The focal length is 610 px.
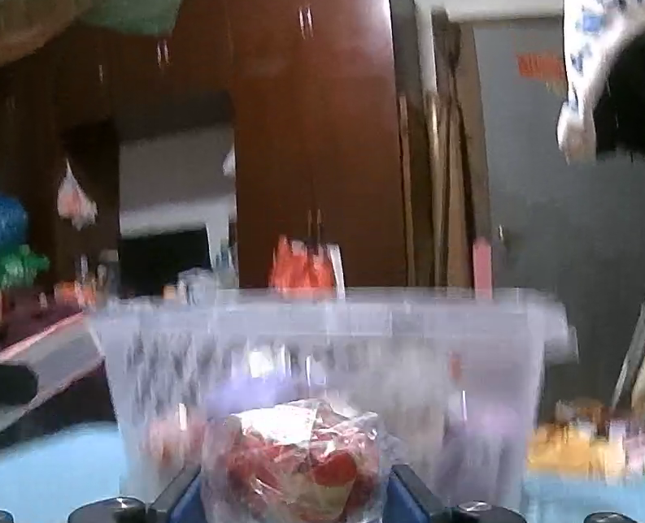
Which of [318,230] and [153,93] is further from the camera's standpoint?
[153,93]

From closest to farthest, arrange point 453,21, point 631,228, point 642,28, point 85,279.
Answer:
point 642,28 < point 631,228 < point 453,21 < point 85,279

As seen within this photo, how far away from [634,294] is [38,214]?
10.348 feet

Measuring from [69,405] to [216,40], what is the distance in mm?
2253

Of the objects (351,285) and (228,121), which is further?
(228,121)

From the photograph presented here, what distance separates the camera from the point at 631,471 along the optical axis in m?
0.89

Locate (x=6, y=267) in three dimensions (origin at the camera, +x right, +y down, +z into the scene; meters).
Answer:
(-1.696, -0.005, 2.958)

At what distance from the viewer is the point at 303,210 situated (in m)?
2.66

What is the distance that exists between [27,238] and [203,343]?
3.37 m

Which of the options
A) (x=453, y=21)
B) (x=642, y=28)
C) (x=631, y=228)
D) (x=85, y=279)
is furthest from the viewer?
(x=85, y=279)

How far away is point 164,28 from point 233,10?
391 mm

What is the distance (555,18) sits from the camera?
2714 millimetres

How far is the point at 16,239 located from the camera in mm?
3082

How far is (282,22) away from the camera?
2.69m

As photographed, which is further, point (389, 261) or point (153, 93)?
point (153, 93)

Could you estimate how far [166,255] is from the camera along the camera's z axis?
321.2cm

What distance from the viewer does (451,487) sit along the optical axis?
0.925 feet

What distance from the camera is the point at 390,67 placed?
2.52 m

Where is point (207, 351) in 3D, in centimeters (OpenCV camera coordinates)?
(-6.0, 4.7, 31.2)

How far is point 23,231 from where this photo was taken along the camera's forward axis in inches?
123.67

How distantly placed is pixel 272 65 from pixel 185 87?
47.0cm

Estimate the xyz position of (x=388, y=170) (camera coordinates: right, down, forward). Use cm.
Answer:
(27.6, -38.6, 252.6)

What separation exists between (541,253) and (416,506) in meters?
2.69
